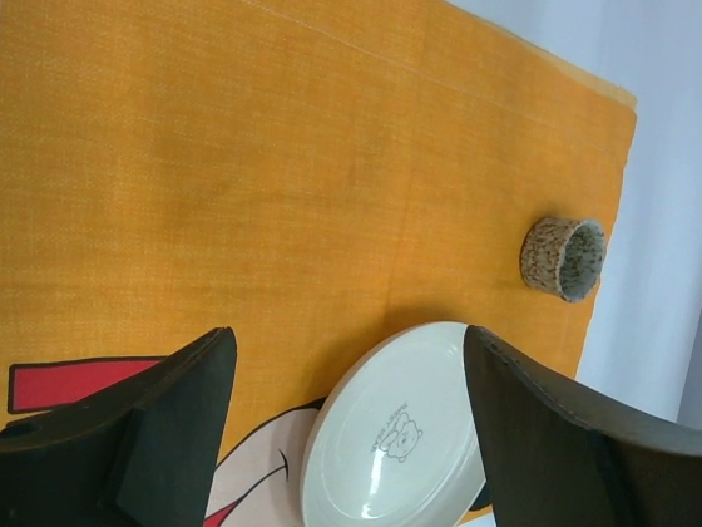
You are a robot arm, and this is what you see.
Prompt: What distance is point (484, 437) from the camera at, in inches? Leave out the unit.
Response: 4.9

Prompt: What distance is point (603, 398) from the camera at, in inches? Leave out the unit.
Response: 3.6

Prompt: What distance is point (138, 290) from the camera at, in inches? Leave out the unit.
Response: 9.7

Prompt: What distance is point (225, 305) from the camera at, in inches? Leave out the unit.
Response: 10.8

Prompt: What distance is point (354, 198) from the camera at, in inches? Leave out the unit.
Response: 12.2

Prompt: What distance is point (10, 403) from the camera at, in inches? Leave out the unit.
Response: 8.7

